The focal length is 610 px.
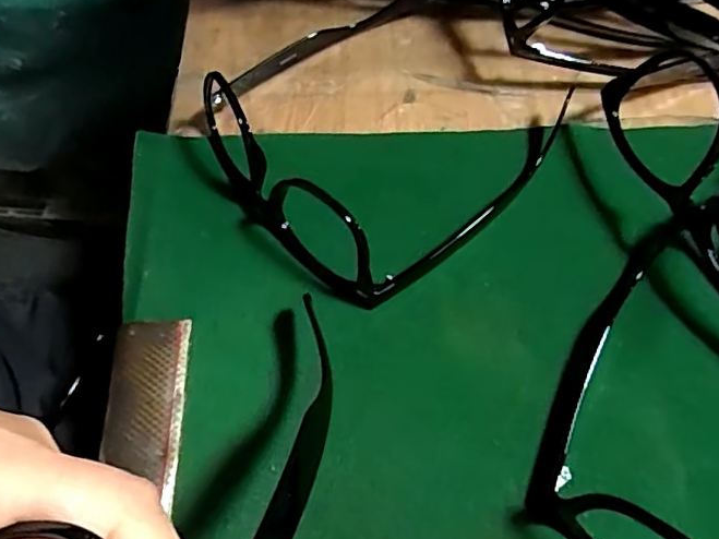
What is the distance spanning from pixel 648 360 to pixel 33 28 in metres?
0.599

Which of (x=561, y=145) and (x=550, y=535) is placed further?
(x=561, y=145)

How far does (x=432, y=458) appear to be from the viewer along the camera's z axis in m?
0.258

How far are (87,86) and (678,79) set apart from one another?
1.982 feet

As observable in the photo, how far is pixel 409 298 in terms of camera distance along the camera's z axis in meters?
0.284

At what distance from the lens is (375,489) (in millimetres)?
253

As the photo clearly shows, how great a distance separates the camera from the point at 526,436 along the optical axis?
259 millimetres

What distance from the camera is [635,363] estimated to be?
0.886ft

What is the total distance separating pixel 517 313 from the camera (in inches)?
11.02

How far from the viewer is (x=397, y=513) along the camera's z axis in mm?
250

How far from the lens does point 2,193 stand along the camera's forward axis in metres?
0.922

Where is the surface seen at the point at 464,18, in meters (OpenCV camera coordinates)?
(0.064, -0.155, 0.364)

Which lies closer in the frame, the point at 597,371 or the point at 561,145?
the point at 597,371

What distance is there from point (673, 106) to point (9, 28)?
0.585 m

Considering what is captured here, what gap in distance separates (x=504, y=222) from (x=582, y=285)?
0.046m

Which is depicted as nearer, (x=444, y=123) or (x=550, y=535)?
(x=550, y=535)

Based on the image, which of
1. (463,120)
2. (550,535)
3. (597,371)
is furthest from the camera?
(463,120)

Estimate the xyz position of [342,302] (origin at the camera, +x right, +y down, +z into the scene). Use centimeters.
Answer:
(-0.8, 1.4, 28.5)

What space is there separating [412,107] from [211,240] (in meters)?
0.133

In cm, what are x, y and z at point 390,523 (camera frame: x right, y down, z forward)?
(1.2, 9.7, 24.8)

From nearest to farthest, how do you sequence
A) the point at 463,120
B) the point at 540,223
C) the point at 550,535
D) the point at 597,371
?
the point at 550,535
the point at 597,371
the point at 540,223
the point at 463,120

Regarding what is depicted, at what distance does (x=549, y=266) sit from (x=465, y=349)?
58mm

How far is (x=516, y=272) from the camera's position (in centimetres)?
28.8
